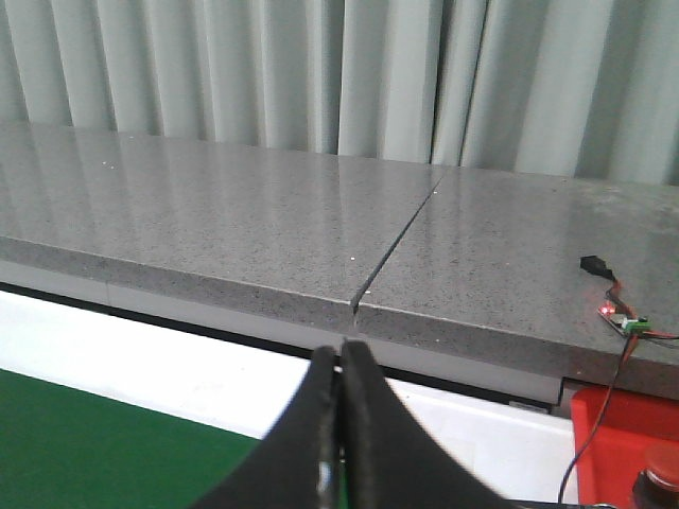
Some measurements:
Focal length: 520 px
Along the camera's viewing axis, the surface at (x=222, y=17) is 47.5 inches out.
The segment joining the surface at (x=151, y=48) and the surface at (x=245, y=451) has a length of 46.7 inches.
When the surface at (x=468, y=231) and the surface at (x=634, y=392) are compared by distance to the camera, the closer is the surface at (x=634, y=392).
The estimated distance from the surface at (x=468, y=231) to the surface at (x=417, y=441) is 28.3 inches.
The camera sees the surface at (x=295, y=370) at a depth of 24.6 inches.
The surface at (x=245, y=451) sits 16.3 inches from the camera.
Along the camera's viewing axis, the surface at (x=417, y=441) is 3.0 inches out.
The depth of the surface at (x=151, y=48) is 52.2 inches.
